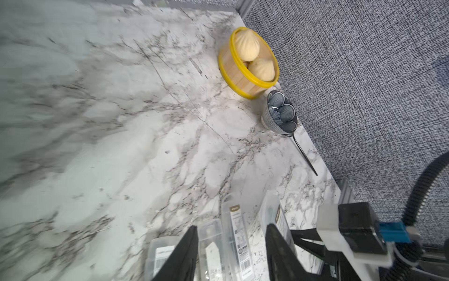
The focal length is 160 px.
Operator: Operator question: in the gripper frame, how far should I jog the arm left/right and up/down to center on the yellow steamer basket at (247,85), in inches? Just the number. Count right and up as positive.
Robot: 1.8, 1.3
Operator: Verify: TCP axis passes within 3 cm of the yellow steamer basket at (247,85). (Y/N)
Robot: N
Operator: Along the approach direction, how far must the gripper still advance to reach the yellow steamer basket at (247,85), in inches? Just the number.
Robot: 13.5
